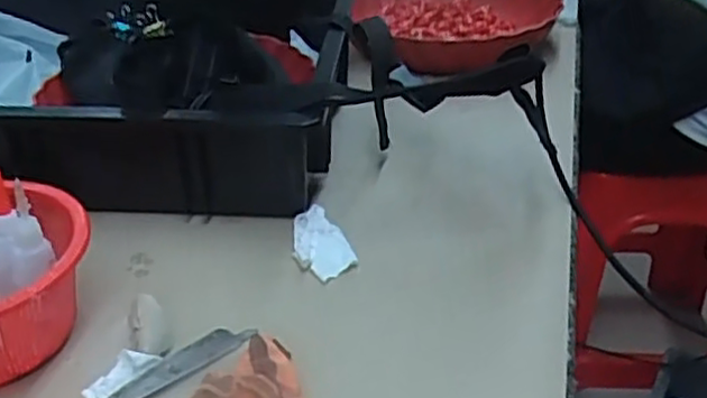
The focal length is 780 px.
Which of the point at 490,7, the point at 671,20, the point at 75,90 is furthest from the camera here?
the point at 671,20

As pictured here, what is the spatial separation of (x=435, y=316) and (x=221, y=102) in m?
0.214

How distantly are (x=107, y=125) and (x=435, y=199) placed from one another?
0.834ft

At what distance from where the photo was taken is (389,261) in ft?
1.790

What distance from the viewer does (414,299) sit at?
1.688 feet

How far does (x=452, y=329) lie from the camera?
494 mm

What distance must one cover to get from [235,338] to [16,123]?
0.233 metres

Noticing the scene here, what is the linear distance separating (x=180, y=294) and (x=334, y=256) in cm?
10.9

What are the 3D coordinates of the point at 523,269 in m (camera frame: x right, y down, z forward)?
(0.116, 0.049, 0.537)

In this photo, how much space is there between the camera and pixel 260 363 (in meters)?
0.434

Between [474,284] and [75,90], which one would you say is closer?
[474,284]

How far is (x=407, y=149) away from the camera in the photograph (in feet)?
2.162

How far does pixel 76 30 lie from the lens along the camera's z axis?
753 millimetres

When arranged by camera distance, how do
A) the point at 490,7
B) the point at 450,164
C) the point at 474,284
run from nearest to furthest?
the point at 474,284
the point at 450,164
the point at 490,7

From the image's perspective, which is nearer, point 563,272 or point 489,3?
point 563,272

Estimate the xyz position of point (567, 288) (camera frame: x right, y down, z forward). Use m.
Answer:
(0.141, 0.060, 0.518)

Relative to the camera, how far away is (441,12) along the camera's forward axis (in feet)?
2.987

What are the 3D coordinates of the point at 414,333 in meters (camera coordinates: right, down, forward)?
(0.038, 0.086, 0.489)

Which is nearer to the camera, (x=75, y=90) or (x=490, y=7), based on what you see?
(x=75, y=90)

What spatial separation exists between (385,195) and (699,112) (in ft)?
1.868

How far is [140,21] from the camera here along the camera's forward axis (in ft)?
2.116

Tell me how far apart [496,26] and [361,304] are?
0.478 metres

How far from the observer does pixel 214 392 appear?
40.0 cm
